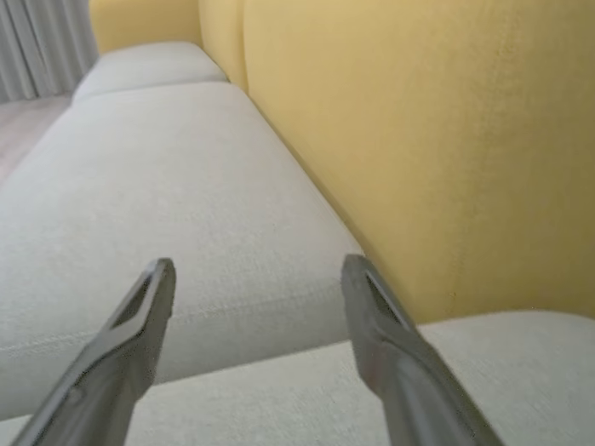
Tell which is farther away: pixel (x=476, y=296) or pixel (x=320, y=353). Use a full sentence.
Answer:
Out of pixel (x=476, y=296) and pixel (x=320, y=353), the one further from the camera is pixel (x=476, y=296).
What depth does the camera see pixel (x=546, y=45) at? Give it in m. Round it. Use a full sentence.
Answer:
The camera is separated from pixel (x=546, y=45) by 0.35 meters.
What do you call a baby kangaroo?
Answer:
A joey
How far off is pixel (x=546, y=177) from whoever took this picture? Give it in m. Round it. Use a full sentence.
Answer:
The camera depth at pixel (x=546, y=177) is 0.40 meters.
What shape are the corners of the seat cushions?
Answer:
The cushion corners are softly rounded.
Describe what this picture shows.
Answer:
A two-fingered gripper is held over a sofa with light grey seat cushions and yellow upholstery, with a grey curtain and a bit of floor in the background.
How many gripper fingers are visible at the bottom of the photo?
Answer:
There are two gripper fingers.
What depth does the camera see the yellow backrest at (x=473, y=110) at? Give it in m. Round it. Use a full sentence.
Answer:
The range from the camera to the yellow backrest at (x=473, y=110) is 0.39 meters.
